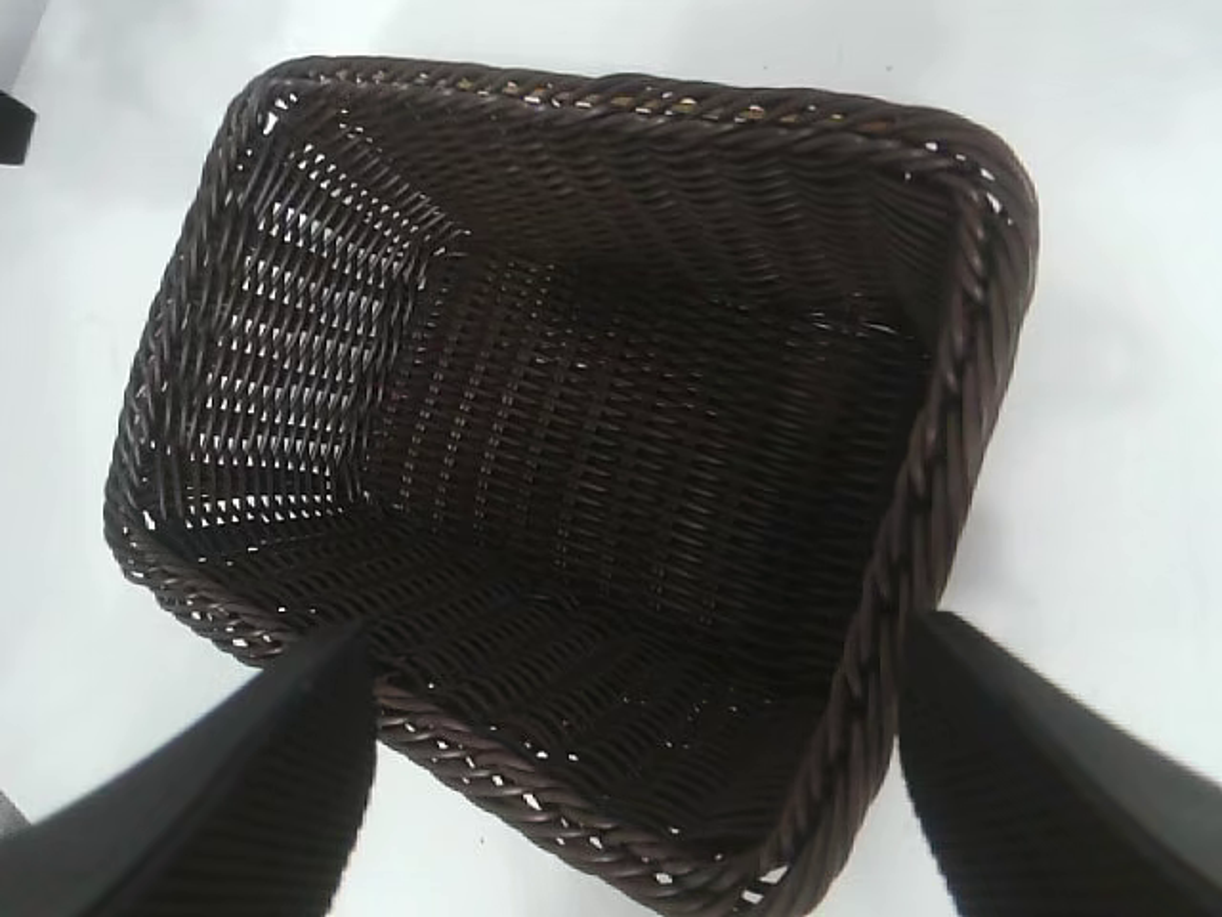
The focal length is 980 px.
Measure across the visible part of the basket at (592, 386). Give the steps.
True span ≈ 19.6 cm
Edge pixels: (443, 780), (662, 80)
Apparent span = √((662 − 443)² + (780 − 80)²) = 733 px
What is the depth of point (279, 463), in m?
0.398
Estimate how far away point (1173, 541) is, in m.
0.289
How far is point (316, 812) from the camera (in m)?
0.102
